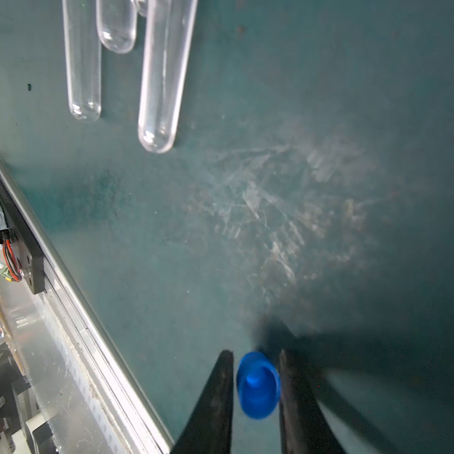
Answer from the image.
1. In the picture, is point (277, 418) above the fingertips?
No.
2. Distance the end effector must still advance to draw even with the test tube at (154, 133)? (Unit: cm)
The remaining forward travel before the fingers are even with the test tube at (154, 133) is 4.9 cm.
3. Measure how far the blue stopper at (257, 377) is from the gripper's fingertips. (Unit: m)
The distance from the fingertips to the blue stopper at (257, 377) is 0.007 m.
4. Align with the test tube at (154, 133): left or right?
Compared with the jaws, the test tube at (154, 133) is off to the left.
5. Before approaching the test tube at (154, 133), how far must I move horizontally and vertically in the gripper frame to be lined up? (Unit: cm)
To center the test tube at (154, 133) on the tool axis, the gripper moves 4.2 cm left and 7.1 cm up.
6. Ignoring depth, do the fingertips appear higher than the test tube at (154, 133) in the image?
No.
